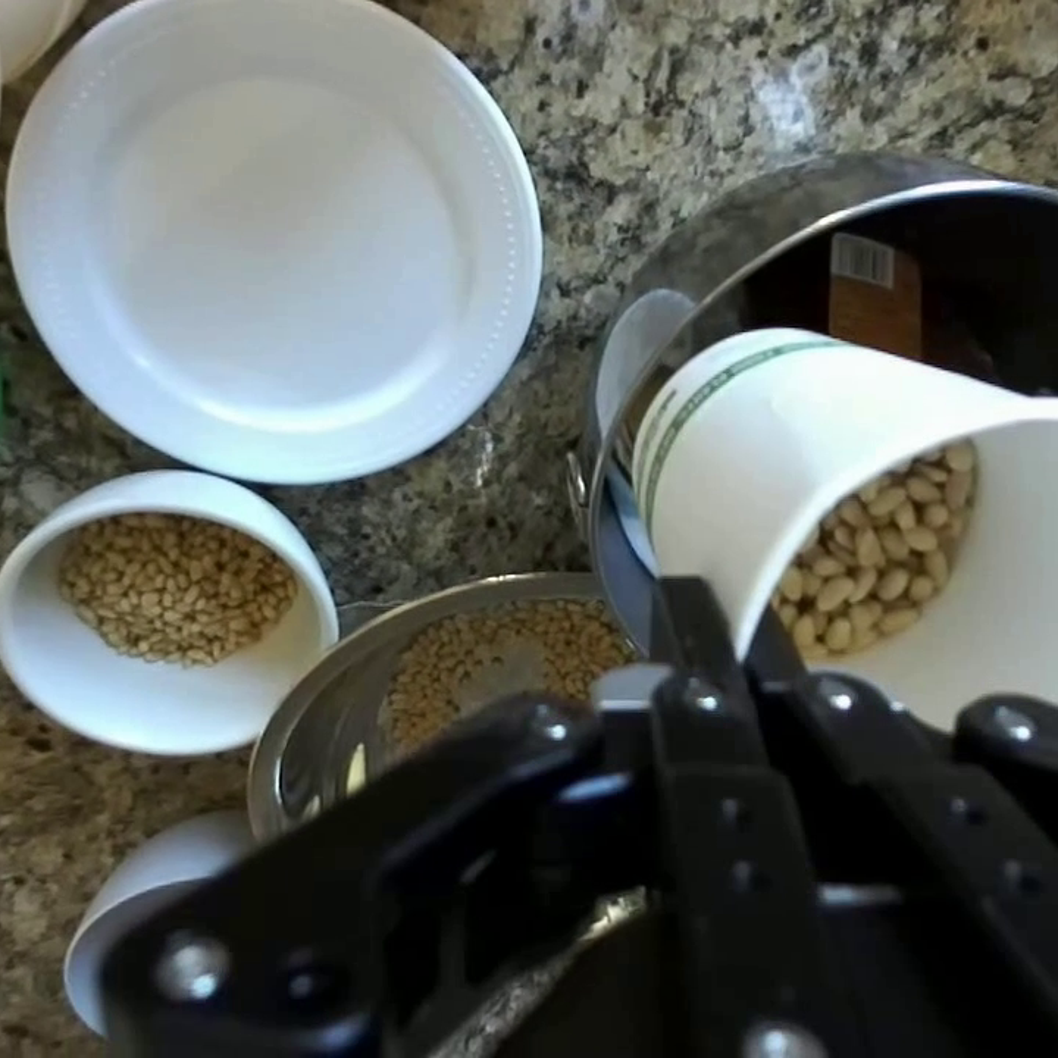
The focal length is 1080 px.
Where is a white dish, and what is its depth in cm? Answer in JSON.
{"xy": [274, 207], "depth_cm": 39.1}
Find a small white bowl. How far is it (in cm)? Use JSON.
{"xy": [150, 707], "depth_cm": 46.5}
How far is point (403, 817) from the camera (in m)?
0.103
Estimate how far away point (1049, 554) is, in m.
0.206
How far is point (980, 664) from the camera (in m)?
0.217
